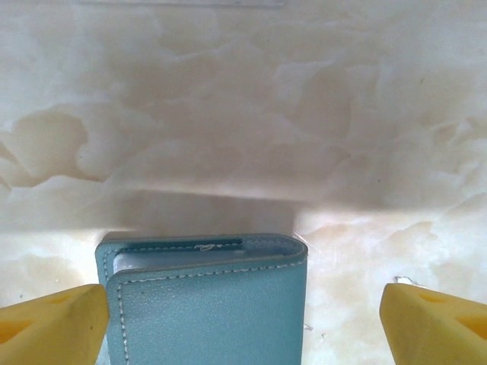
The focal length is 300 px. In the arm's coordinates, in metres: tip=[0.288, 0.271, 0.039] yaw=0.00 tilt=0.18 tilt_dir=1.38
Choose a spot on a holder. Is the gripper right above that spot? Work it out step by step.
Holder: at (206, 305)
Going straight down, the gripper lands at: (244, 276)
Error right in the image: about -0.014 m
Error up in the image: about -0.010 m
Image right, in the arm's axes = (cos(yaw), sin(yaw)) = (cos(0.00), sin(0.00)) = (1.000, 0.000)
Image up, in the arm's axes = (-sin(yaw), cos(yaw)) = (0.000, 1.000)
Move = error right * image right + error up * image up = -0.014 * (1.000, 0.000) + (-0.010) * (0.000, 1.000) = (-0.014, -0.010) m
New position = tip + move = (0.288, 0.271) + (-0.014, -0.010) = (0.274, 0.261) m
Length of the move = sqrt((-0.014)^2 + (-0.010)^2) = 0.017 m
Lined up (within 0.02 m)? 0.017 < 0.02, so yes
